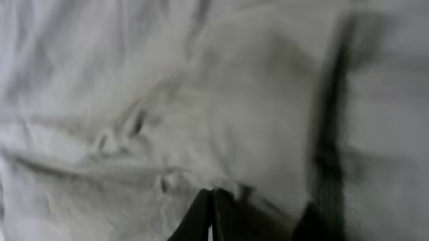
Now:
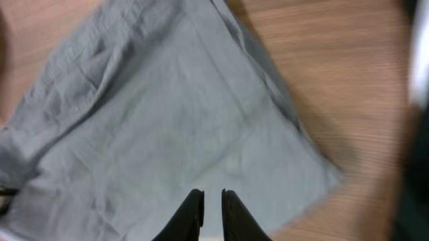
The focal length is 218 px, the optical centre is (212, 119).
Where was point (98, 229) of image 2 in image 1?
out of view
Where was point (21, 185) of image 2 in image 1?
out of view
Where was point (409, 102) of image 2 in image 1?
out of view
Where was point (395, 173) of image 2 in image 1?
out of view
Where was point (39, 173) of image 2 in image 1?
out of view
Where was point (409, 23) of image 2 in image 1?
out of view
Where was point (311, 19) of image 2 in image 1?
out of view
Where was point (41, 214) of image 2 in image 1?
out of view
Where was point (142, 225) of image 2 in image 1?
out of view
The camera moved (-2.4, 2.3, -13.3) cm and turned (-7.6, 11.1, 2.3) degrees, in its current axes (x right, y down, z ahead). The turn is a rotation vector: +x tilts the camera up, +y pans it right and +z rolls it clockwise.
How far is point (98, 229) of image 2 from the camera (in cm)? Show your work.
Same point in image 1: out of view, so can't triangulate
Estimated depth ≈ 30.8 cm
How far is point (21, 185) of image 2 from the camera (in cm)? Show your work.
Same point in image 1: out of view, so can't triangulate
Estimated depth ≈ 36.4 cm
